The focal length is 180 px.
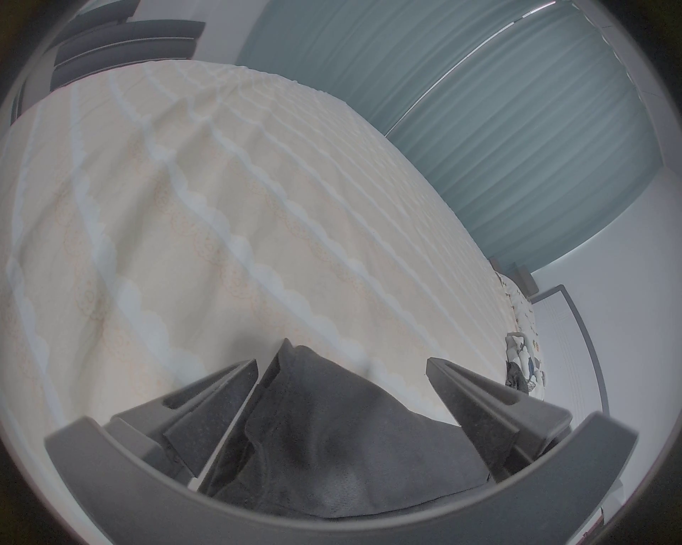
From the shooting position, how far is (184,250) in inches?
3.83

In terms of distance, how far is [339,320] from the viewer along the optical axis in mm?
149

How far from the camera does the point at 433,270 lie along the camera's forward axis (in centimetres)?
31.4

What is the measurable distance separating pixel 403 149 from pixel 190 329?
148.6cm

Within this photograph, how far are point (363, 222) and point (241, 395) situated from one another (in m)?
0.228

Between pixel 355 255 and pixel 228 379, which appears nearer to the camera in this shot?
pixel 228 379

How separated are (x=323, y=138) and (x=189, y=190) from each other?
29.6 cm

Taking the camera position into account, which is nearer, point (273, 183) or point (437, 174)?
point (273, 183)

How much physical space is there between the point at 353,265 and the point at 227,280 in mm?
122

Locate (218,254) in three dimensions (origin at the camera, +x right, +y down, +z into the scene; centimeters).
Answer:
(-8.3, -1.2, 11.1)

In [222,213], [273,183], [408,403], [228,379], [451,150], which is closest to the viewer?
[228,379]

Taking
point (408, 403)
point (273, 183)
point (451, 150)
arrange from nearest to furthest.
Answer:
point (408, 403), point (273, 183), point (451, 150)

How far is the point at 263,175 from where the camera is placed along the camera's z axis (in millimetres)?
172

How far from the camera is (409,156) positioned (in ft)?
3.741

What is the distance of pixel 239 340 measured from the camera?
9.8 cm

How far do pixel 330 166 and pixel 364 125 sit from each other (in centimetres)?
65.4

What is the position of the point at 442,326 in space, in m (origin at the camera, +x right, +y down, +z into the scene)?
(0.152, 0.080, 0.246)

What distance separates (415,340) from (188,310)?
0.212 metres

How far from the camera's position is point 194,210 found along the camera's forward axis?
111mm

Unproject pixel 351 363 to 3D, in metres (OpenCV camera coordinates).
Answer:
(0.009, 0.071, 0.136)

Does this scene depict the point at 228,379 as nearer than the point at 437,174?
Yes

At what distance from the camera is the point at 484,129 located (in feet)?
2.625

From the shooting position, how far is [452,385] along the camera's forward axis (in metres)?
0.067
